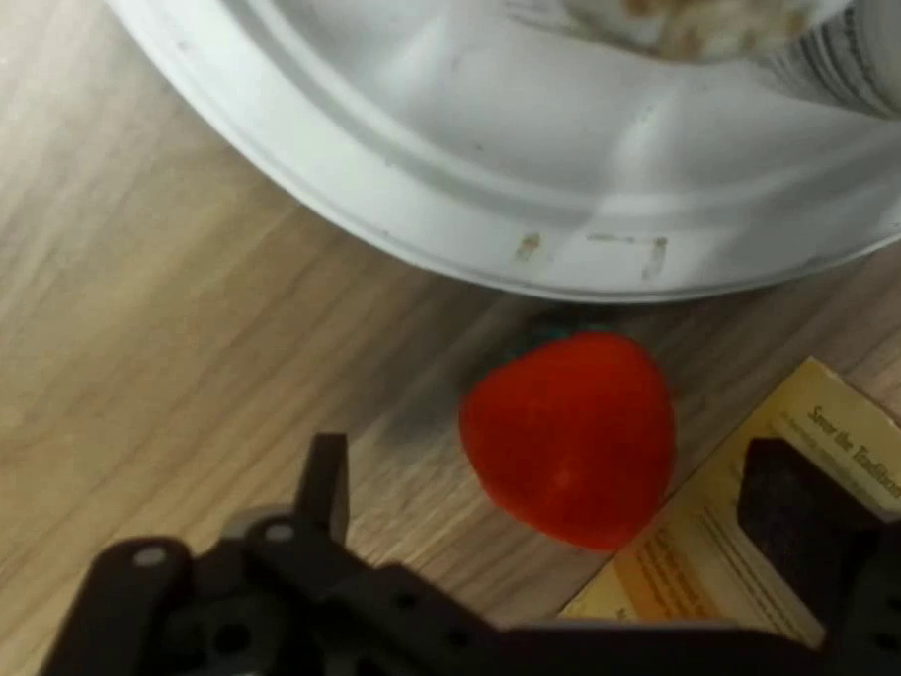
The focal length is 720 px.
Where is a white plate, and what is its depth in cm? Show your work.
Location: (405, 188)
Opposite edges: (148, 58), (891, 242)
Span in the image = √((891 − 148)² + (242 − 58)²) = 765 px
Actual span ≈ 14.6 cm
Depth = focal length × actual span ÷ span in the image = 720 × 14.6 ÷ 765 = 13.7 cm
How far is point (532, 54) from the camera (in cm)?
14.5
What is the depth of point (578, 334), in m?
0.160
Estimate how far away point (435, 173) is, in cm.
14.0
